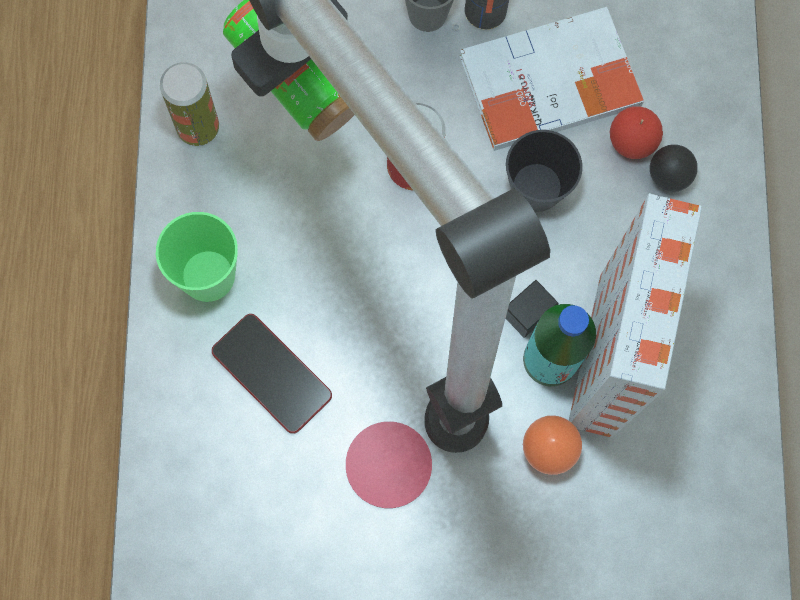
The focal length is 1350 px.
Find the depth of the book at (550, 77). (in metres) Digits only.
1.66
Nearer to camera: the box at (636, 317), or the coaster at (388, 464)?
box
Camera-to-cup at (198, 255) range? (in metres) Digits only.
1.61
